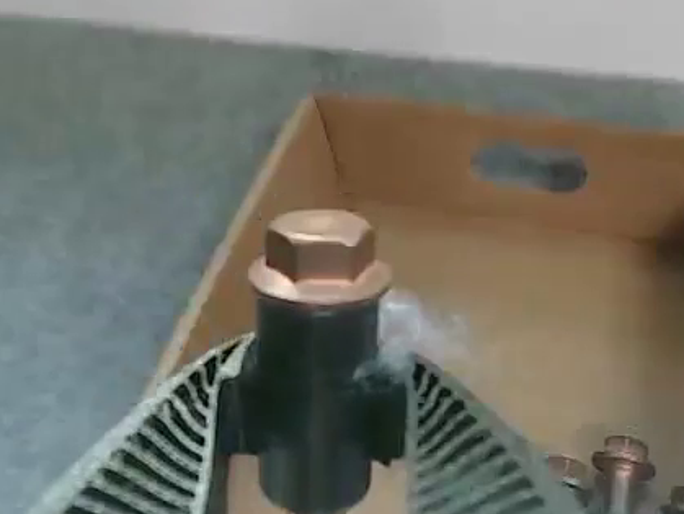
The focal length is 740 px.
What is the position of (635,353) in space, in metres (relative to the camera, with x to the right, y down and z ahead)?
(0.115, 0.038, 0.288)

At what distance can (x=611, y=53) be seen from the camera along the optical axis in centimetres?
37.2

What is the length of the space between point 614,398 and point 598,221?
0.078 m

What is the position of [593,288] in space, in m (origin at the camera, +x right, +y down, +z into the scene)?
(0.106, 0.013, 0.308)

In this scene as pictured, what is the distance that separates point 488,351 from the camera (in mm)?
302

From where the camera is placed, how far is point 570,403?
28.2 centimetres

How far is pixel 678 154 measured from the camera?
0.270 meters

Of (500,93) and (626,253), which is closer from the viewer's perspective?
(626,253)

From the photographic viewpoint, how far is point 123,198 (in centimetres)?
39.5

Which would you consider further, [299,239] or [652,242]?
[652,242]

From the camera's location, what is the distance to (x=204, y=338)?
0.260 metres

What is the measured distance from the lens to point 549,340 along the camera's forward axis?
299 millimetres

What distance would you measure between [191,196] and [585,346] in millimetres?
209

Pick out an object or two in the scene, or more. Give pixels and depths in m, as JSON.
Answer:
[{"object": "box", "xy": [637, 178], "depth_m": 0.287}]

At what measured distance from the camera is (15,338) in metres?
0.356

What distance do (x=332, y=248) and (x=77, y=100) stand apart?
0.390 m

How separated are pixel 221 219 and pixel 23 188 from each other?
0.122 m

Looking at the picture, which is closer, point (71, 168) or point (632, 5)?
point (632, 5)
